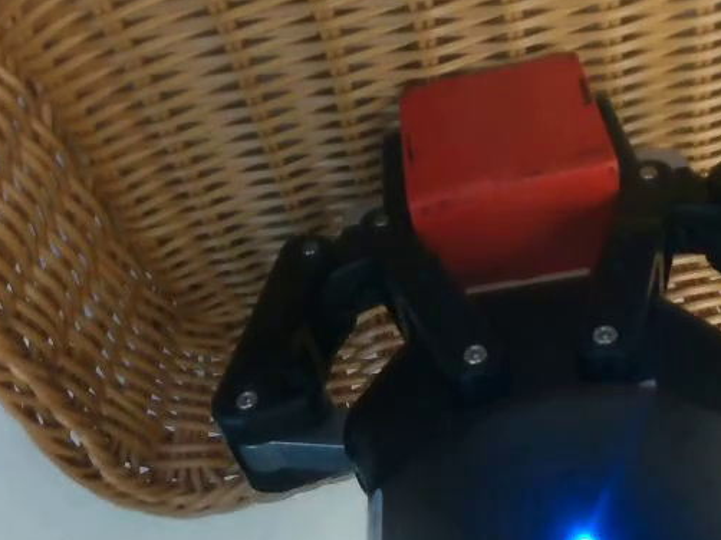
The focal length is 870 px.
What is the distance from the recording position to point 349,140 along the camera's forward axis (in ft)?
0.830

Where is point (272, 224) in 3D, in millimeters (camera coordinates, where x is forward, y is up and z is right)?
(272, 14, -27)

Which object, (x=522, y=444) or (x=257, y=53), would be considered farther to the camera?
(x=257, y=53)

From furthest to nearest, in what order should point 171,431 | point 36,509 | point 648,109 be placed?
point 36,509 > point 171,431 > point 648,109

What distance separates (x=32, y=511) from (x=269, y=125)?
0.233 meters

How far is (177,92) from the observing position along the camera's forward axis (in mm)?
239

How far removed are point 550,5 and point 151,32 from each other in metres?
0.104

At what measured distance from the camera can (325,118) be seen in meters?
0.247

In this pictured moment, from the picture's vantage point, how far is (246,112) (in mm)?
244

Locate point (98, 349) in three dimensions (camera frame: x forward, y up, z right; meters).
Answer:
(0.258, -0.023, -0.076)

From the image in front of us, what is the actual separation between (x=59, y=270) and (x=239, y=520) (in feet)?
0.654

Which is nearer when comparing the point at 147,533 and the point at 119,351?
the point at 119,351

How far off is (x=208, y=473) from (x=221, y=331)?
0.157 feet

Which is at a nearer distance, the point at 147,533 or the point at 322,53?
the point at 322,53

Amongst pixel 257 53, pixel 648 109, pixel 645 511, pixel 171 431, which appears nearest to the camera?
pixel 645 511

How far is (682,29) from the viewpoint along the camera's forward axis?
238mm

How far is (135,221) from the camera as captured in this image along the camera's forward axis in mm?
266

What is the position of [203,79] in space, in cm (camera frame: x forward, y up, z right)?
(23.6, 5.1, -4.2)

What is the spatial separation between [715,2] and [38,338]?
0.200m

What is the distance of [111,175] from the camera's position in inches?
10.06

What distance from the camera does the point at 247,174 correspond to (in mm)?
258

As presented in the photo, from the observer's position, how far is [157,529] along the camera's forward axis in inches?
15.91

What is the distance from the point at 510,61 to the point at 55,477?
25.8 centimetres
